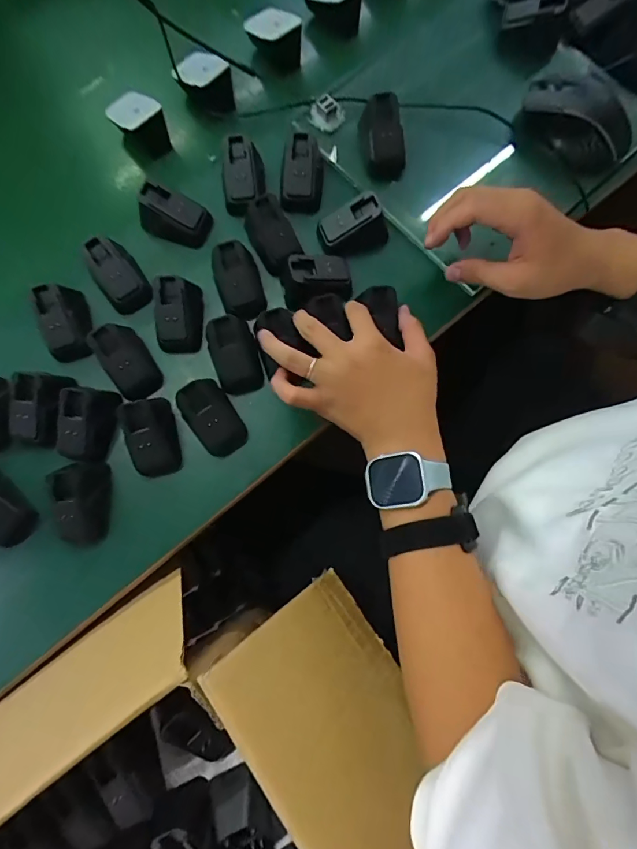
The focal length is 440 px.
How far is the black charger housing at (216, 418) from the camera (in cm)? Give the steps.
Edges: (189, 383), (235, 451)
Real size ≈ 7.6 cm
Apparent size = √((235 − 189)² + (451 − 383)²) = 82 px
Distance from the camera = focal length × real size / apparent size = 440 × 7.6 / 82 = 40.8 cm
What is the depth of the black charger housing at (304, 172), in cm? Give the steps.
Edges: (306, 132), (299, 213)
Real size ≈ 8.3 cm
Apparent size = √((306 − 299)² + (213 − 132)²) = 81 px
Distance from the camera = focal length × real size / apparent size = 440 × 8.3 / 81 = 45.1 cm
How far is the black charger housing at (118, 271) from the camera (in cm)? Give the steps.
Edges: (92, 238), (141, 308)
Real size ≈ 8.5 cm
Apparent size = √((141 − 92)² + (308 − 238)²) = 85 px
Distance from the camera = focal length × real size / apparent size = 440 × 8.5 / 85 = 44.0 cm
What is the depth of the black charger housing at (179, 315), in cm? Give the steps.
Edges: (178, 277), (178, 354)
Real size ≈ 7.5 cm
Apparent size = 354 − 277 = 77 px
Distance from the camera = focal length × real size / apparent size = 440 × 7.5 / 77 = 42.9 cm
